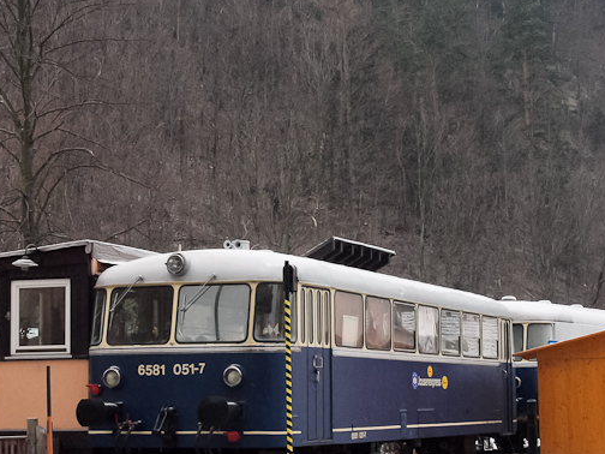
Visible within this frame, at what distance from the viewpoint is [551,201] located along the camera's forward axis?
6169cm

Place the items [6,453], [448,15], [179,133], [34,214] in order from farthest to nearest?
[448,15], [179,133], [34,214], [6,453]

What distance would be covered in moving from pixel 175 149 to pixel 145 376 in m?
39.0

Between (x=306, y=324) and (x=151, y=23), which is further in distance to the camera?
(x=151, y=23)

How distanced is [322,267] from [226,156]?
3614cm

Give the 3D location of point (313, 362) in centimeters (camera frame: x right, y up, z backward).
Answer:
(16, -188, -1816)

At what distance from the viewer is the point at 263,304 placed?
17760 millimetres

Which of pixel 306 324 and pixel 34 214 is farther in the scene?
pixel 34 214

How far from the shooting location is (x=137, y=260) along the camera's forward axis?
1886 cm

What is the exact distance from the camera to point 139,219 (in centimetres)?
4524

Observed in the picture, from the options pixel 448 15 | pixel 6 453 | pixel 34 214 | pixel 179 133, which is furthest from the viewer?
pixel 448 15

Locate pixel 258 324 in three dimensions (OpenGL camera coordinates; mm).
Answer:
(-595, -1328, -17692)

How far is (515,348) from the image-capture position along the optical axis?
88.4 feet

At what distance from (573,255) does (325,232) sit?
53.7 feet

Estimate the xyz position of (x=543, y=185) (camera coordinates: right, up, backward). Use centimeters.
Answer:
(1163, 200, -6287)

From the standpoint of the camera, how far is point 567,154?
240ft

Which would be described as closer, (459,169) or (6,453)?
(6,453)

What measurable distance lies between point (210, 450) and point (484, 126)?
5404 centimetres

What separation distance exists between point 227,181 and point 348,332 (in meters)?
30.7

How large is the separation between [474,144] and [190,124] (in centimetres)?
1661

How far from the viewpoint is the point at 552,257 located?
58788 mm

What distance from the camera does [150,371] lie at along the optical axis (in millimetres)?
17911

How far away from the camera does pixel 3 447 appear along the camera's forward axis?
1708cm
